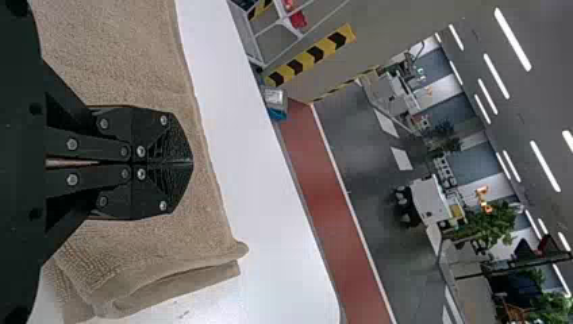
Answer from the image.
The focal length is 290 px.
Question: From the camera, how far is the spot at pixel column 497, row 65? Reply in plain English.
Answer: From the viewpoint of this photo, the spot at pixel column 497, row 65 is 6.75 m away.

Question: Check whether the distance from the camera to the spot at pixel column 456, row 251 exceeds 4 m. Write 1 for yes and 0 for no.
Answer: 1

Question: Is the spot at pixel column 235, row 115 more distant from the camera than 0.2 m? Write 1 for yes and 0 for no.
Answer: 1

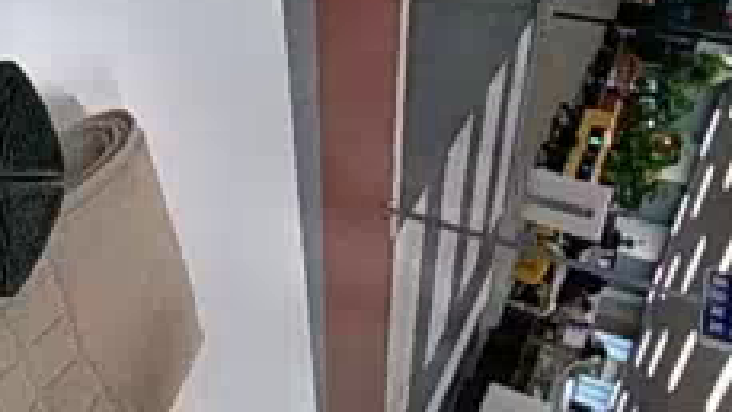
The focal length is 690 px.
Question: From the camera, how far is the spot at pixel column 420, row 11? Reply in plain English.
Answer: From the viewpoint of this photo, the spot at pixel column 420, row 11 is 3.47 m away.

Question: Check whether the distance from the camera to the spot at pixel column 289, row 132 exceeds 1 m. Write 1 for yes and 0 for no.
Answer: 0

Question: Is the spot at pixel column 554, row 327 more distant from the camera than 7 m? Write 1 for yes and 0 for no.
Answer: 1

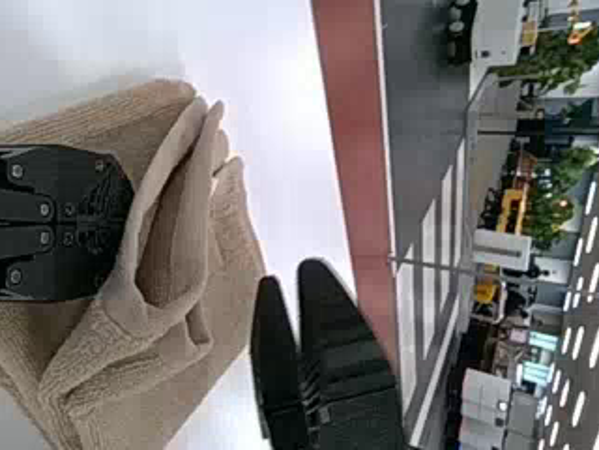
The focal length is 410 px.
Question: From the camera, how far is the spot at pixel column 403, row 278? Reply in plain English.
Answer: From the viewpoint of this photo, the spot at pixel column 403, row 278 is 4.14 m away.

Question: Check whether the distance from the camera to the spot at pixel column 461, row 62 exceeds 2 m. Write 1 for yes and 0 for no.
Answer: 1

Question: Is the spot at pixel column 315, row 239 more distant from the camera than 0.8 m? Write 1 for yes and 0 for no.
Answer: 0

